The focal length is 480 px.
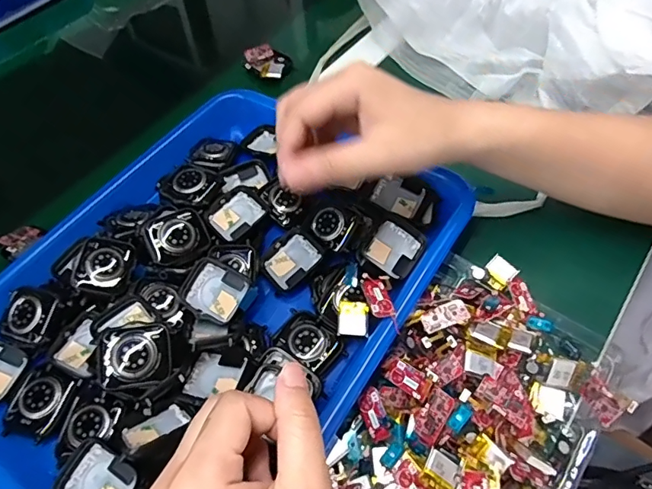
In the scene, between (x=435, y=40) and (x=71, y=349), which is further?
(x=435, y=40)

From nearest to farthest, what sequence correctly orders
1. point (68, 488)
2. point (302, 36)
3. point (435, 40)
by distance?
point (68, 488)
point (435, 40)
point (302, 36)

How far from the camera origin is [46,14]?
2.136 feet

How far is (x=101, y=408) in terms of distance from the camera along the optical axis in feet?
0.93

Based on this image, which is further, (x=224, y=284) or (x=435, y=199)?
(x=435, y=199)

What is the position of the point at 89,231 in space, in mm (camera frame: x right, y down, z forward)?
(-175, -10, 354)

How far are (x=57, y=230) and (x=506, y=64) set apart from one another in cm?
38.8

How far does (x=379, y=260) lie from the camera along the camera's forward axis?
33.2cm

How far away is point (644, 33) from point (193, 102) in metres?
1.88

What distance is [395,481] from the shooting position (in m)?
0.26

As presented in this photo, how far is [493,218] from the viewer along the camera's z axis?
0.38m

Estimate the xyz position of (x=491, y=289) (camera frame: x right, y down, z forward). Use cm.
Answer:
(11.3, 3.1, 33.4)

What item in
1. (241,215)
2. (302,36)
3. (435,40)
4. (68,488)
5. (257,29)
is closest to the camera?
(68,488)

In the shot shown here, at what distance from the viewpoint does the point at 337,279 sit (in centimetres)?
32.0

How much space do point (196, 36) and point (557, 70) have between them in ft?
5.66

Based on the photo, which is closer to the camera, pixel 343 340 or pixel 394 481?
pixel 394 481

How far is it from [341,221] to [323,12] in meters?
0.82

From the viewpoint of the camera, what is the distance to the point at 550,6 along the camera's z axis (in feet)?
1.30

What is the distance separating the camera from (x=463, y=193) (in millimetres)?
353

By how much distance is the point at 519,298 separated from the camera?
1.069ft

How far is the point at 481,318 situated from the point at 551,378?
0.174 ft

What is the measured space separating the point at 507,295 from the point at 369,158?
13.9cm

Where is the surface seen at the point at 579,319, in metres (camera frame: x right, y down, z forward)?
(0.167, 0.050, 0.324)
